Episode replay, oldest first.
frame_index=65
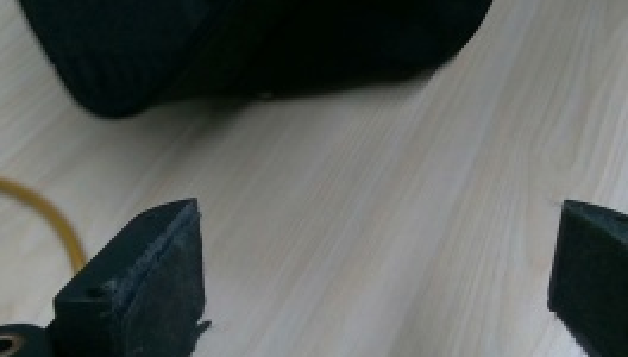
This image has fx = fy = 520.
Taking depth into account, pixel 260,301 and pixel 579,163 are 14.6 cm apart.
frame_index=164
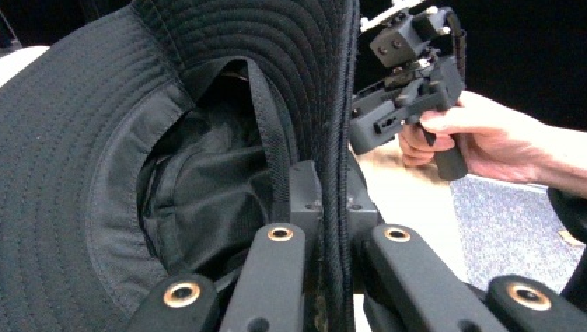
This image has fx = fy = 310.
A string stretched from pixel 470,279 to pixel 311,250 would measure 104.1 cm.
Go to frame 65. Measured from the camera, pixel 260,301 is 18.7 cm away.
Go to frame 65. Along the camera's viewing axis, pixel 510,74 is 25.2 cm out.
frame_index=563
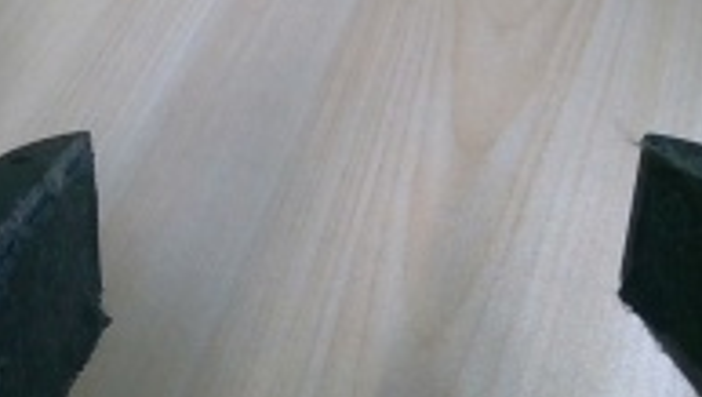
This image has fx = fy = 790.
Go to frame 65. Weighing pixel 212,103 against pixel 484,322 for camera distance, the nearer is pixel 484,322.
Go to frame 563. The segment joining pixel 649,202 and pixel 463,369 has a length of 6.3 cm.
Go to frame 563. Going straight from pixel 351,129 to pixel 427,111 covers 1.8 cm.
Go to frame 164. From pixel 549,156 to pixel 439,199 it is 9.2 cm.
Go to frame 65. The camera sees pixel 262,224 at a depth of 20.6 cm.
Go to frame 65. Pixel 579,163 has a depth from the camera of 21.8 cm.
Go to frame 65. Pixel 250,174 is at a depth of 22.2 cm.
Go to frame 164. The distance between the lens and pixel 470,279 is 91.7 cm.
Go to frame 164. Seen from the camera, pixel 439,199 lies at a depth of 29.5 cm.
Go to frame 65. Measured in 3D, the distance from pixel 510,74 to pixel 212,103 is 14.5 cm.
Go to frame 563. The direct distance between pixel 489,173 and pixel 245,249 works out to 5.5 cm.
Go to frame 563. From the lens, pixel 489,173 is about 17.4 cm away.
